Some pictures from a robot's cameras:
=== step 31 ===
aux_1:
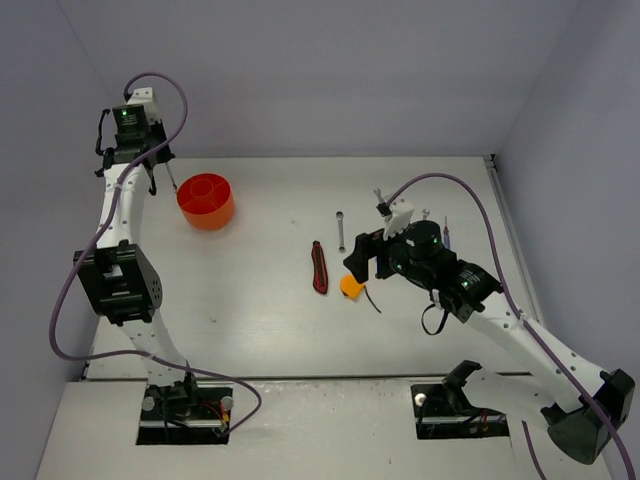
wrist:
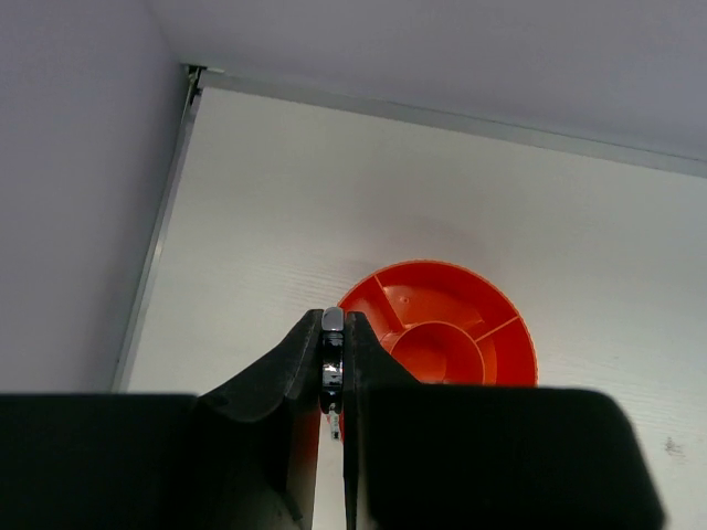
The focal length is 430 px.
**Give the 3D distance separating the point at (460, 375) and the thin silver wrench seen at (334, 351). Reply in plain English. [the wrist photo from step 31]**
About 8.8 inches, straight-line.

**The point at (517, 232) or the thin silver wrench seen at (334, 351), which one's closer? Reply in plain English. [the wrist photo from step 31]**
The thin silver wrench seen at (334, 351) sits closer.

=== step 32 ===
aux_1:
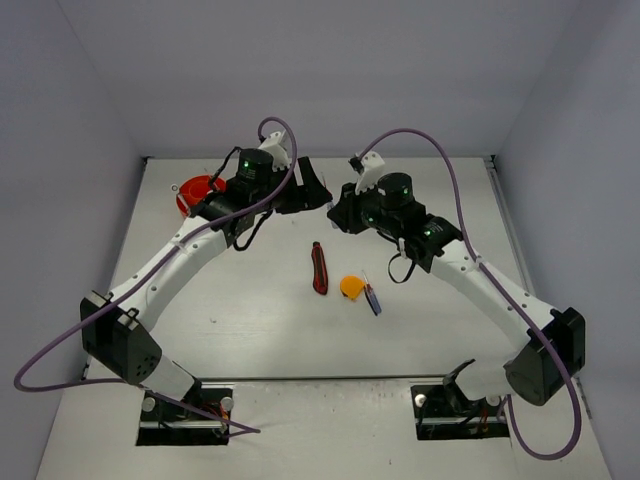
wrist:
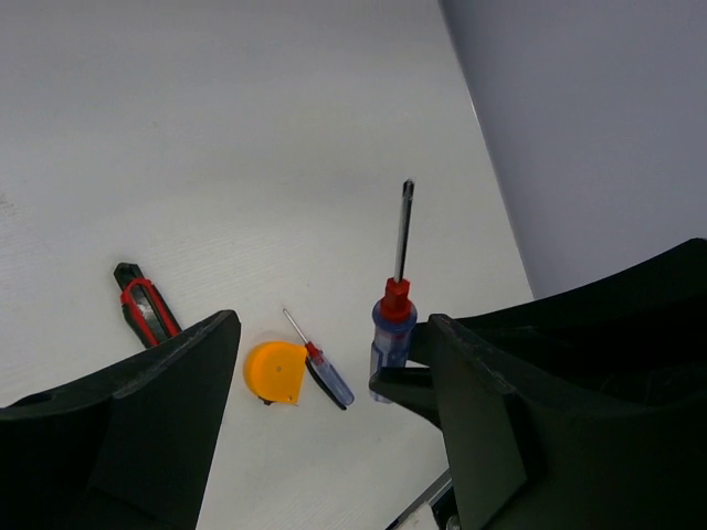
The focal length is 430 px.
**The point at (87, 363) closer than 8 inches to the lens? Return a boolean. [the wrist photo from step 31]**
false

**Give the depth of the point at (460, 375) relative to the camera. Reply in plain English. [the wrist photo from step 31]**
The point at (460, 375) sits about 12.6 inches away.

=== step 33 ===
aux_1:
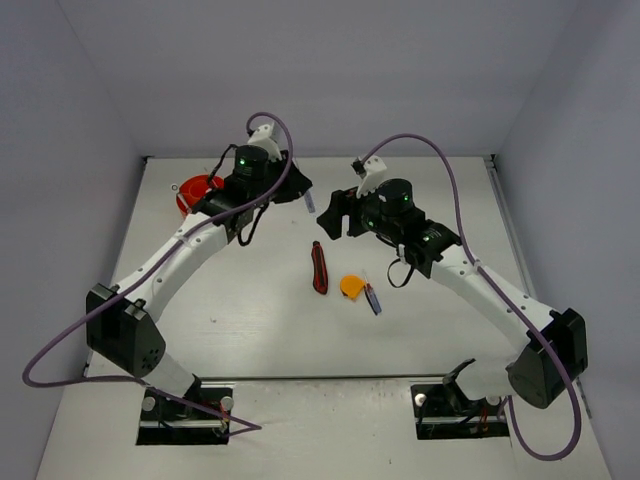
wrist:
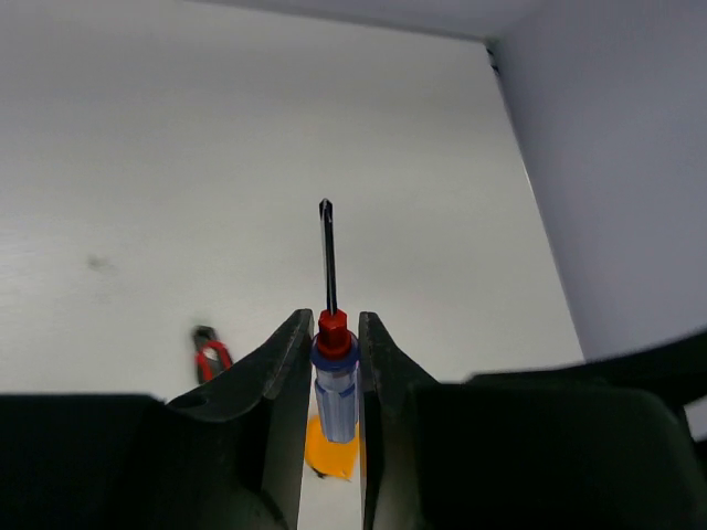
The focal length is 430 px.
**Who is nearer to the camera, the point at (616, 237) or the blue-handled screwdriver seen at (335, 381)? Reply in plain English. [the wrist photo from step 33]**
The blue-handled screwdriver seen at (335, 381), it seems.

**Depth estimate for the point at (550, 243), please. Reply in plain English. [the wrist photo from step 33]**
It's 28.3 inches away.

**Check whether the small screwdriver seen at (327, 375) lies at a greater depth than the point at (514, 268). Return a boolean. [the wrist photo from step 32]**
false

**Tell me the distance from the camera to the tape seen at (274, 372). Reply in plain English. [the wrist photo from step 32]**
15.9 inches from the camera.

